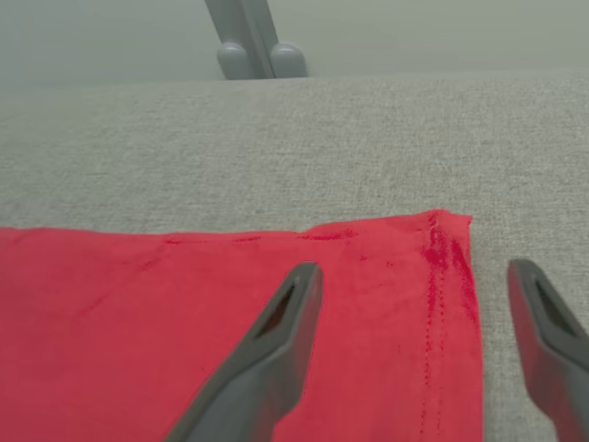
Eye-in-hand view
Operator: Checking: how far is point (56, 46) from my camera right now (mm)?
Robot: 672 mm.
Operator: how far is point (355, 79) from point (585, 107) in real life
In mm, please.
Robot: 129 mm.
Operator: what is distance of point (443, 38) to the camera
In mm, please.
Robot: 525 mm.
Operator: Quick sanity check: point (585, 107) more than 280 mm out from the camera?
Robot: No.
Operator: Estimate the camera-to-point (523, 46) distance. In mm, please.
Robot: 506 mm.
